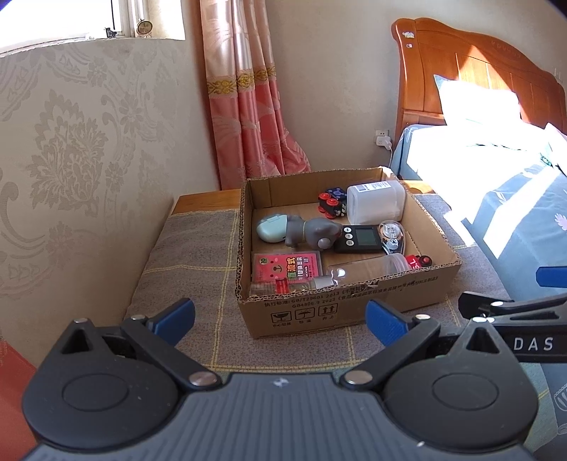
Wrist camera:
Query: the spot at <247, 29> vs the spot at <276, 110>, which is further away
Result: My answer is the spot at <276, 110>.
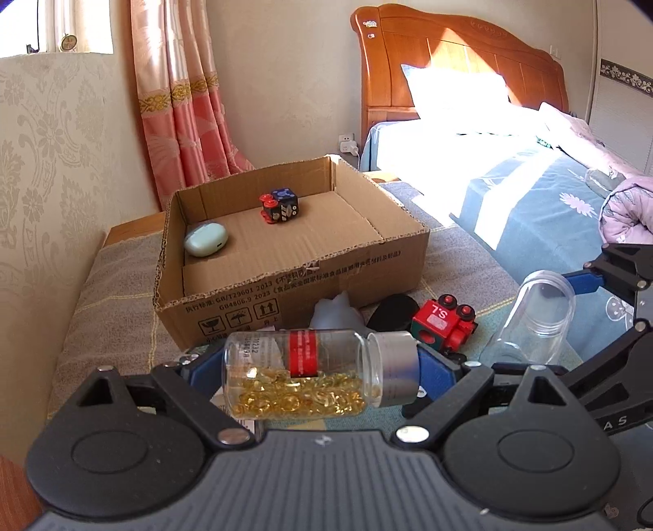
Query: the spot at <417, 139> vs the spot at <125, 191>, which is further away
Result: My answer is the spot at <417, 139>.
